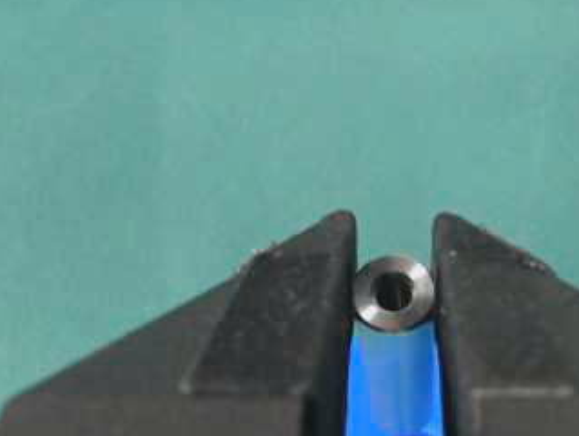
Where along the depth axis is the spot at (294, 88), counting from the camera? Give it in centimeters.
Approximately 32.6 cm.
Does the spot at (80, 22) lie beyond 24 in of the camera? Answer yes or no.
no
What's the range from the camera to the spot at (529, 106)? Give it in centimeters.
31.7 cm.
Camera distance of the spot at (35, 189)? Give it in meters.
Depth: 0.316 m.
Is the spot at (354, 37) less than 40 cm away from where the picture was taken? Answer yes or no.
yes
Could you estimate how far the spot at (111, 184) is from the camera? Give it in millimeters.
Around 315 mm.
